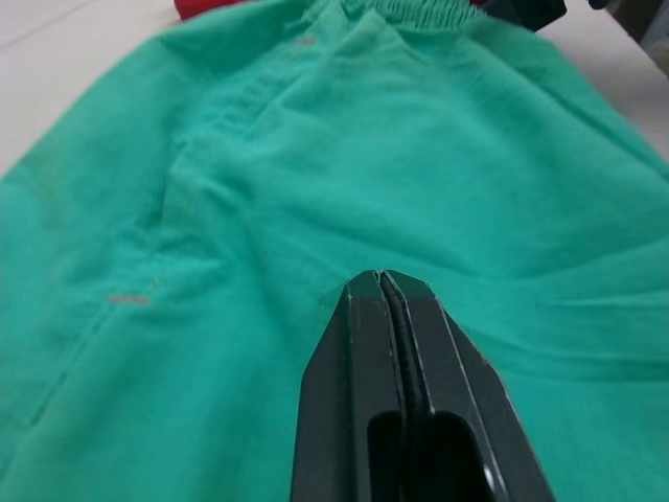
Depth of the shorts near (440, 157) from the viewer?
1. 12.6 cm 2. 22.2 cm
1
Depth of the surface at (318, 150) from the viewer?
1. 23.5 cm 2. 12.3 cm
2
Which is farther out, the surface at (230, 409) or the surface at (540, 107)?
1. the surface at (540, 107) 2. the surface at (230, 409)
1
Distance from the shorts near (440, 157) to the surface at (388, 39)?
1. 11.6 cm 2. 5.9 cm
2
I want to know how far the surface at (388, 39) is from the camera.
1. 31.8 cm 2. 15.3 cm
2
